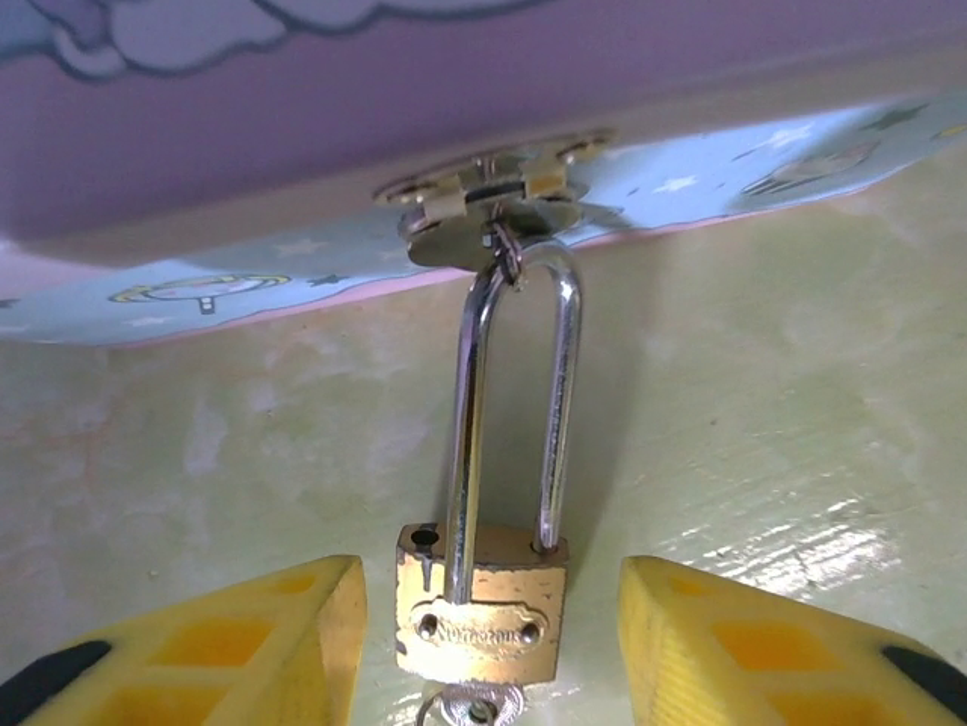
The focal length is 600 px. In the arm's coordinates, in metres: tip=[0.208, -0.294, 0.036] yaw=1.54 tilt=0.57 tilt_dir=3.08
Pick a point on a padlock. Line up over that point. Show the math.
Padlock: pixel (481, 617)
Going straight down, the gripper lands at: (489, 535)
Offset right in the image ≈ -0.002 m
Offset up in the image ≈ -0.014 m
Image right, in the arm's axes = (cos(yaw), sin(yaw)) = (cos(1.54), sin(1.54)) = (0.031, 1.000)
Image up, in the arm's axes = (-sin(yaw), cos(yaw)) = (-1.000, 0.031)
Move = offset right × image right + offset up × image up = -0.002 × (0.031, 1.000) + (-0.014) × (-1.000, 0.031) = (0.014, -0.002) m
Goal = tip + move = (0.208, -0.294) + (0.014, -0.002) = (0.222, -0.296) m
Distance to move = √(0.014² + (-0.002)²) = 0.014 m
Already lined up (within 0.02 m)? 0.014 < 0.02, so yes
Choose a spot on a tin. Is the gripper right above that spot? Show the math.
Tin: pixel (378, 108)
Going straight down, the gripper lands at: (489, 535)
Offset right in the image ≈ -0.012 m
Offset up in the image ≈ 0.050 m
Image right, in the arm's axes = (cos(yaw), sin(yaw)) = (cos(1.54), sin(1.54)) = (0.031, 1.000)
Image up, in the arm's axes = (-sin(yaw), cos(yaw)) = (-1.000, 0.031)
Move = offset right × image right + offset up × image up = -0.012 × (0.031, 1.000) + 0.050 × (-1.000, 0.031) = (-0.050, -0.010) m
Goal = tip + move = (0.208, -0.294) + (-0.050, -0.010) = (0.158, -0.304) m
Distance to move = √((-0.050)² + (-0.010)²) = 0.051 m
Lined up (within 0.02 m)? 0.051 ≥ 0.02, so no
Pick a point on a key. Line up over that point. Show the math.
Key: pixel (472, 705)
Going straight down, the gripper lands at: (489, 535)
Offset right in the image ≈ -0.003 m
Offset up in the image ≈ -0.036 m
Image right, in the arm's axes = (cos(yaw), sin(yaw)) = (cos(1.54), sin(1.54)) = (0.031, 1.000)
Image up, in the arm's axes = (-sin(yaw), cos(yaw)) = (-1.000, 0.031)
Move = offset right × image right + offset up × image up = -0.003 × (0.031, 1.000) + (-0.036) × (-1.000, 0.031) = (0.036, -0.004) m
Goal = tip + move = (0.208, -0.294) + (0.036, -0.004) = (0.244, -0.298) m
Distance to move = √(0.036² + (-0.004)²) = 0.036 m
Already lined up (within 0.02 m)? 0.036 ≥ 0.02, so no
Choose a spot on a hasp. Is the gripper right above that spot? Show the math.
Hasp: pixel (485, 185)
Going straight down, the gripper lands at: (489, 535)
Offset right in the image ≈ -0.001 m
Offset up in the image ≈ 0.047 m
Image right, in the arm's axes = (cos(yaw), sin(yaw)) = (cos(1.54), sin(1.54)) = (0.031, 1.000)
Image up, in the arm's axes = (-sin(yaw), cos(yaw)) = (-1.000, 0.031)
Move = offset right × image right + offset up × image up = -0.001 × (0.031, 1.000) + 0.047 × (-1.000, 0.031) = (-0.047, 0.000) m
Goal = tip + move = (0.208, -0.294) + (-0.047, 0.000) = (0.161, -0.294) m
Distance to move = √((-0.047)² + 0.000²) = 0.047 m
Lined up (within 0.02 m)? 0.047 ≥ 0.02, so no
